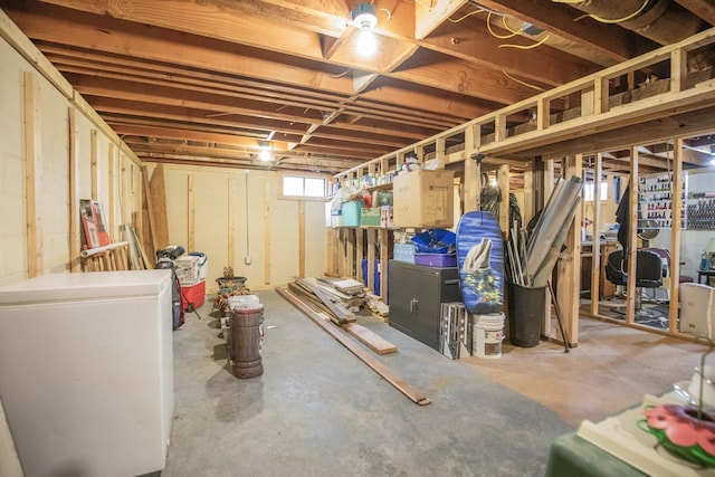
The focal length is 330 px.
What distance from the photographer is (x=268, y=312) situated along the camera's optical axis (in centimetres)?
475

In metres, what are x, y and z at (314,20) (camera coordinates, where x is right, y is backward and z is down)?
(-0.24, -1.86, -1.23)

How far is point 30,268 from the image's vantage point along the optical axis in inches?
78.7

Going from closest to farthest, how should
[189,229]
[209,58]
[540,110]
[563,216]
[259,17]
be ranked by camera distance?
[259,17]
[209,58]
[540,110]
[563,216]
[189,229]

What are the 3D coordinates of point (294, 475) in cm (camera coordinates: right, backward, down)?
(-32, -165, 119)

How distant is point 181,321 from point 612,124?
15.9ft

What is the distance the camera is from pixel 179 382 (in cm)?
262

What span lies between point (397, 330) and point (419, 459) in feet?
7.22

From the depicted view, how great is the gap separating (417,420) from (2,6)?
3.47 m

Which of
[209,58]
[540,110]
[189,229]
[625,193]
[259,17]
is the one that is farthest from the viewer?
[189,229]

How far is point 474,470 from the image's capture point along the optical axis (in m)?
1.69

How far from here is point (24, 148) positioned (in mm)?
1979

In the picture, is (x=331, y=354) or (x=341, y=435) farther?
(x=331, y=354)

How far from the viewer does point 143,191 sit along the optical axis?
221 inches

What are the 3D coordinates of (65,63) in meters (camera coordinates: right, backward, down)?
(-2.07, -2.33, -1.24)

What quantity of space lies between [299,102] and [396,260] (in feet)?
6.70

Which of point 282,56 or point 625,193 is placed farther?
point 625,193

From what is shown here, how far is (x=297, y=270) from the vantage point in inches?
266

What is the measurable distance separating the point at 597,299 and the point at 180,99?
5.64m

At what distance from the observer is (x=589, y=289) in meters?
5.84

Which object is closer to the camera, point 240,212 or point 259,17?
point 259,17

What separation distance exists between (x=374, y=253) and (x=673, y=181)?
381 centimetres

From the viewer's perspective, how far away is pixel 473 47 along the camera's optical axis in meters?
2.17
